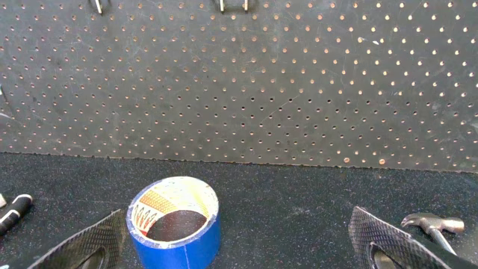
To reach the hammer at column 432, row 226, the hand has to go right.
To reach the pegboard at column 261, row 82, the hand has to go right.
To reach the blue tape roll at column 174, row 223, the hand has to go left.
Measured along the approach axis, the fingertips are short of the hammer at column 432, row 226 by 11.6 cm.
